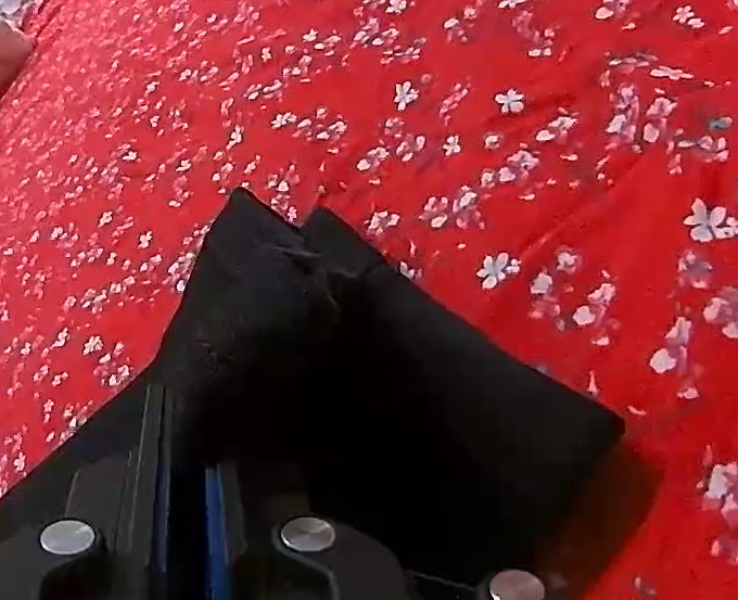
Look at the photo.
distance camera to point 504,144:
0.190 metres
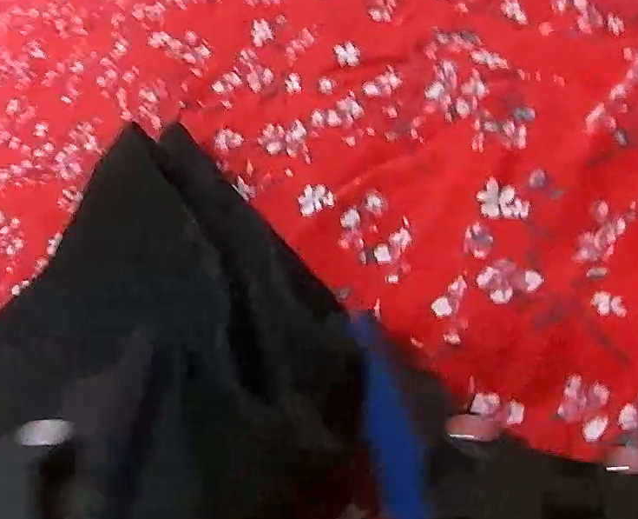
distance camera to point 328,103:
0.181 metres
